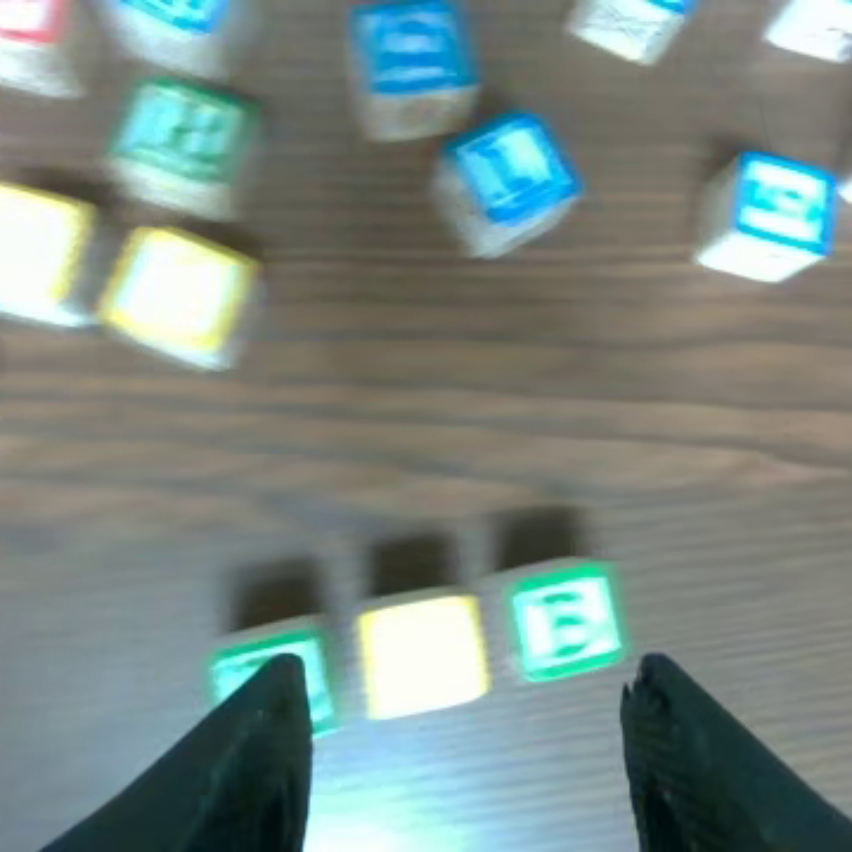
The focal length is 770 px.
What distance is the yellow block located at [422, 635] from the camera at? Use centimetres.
The camera is 22 centimetres from the yellow block located at [422, 635].
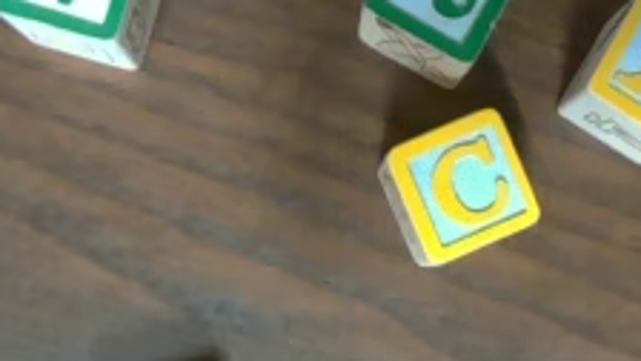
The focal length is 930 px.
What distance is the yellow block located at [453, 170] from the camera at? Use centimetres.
The camera is 22 centimetres from the yellow block located at [453, 170].
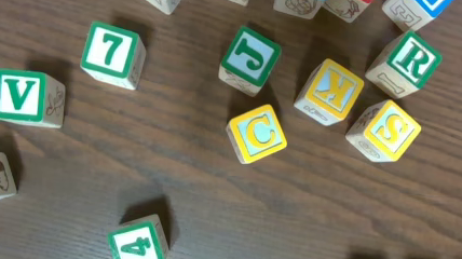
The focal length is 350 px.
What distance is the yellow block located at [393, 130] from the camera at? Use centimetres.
The camera is 23 centimetres from the yellow block located at [393, 130].
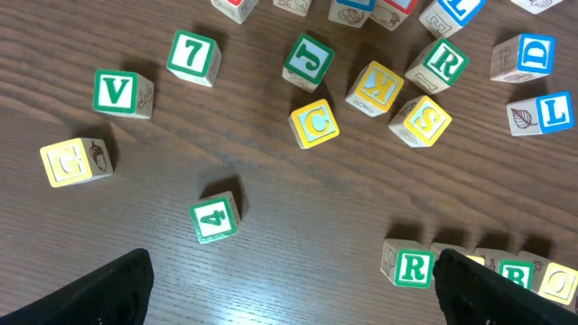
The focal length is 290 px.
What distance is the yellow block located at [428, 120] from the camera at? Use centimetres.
The camera is 23 centimetres from the yellow block located at [428, 120].
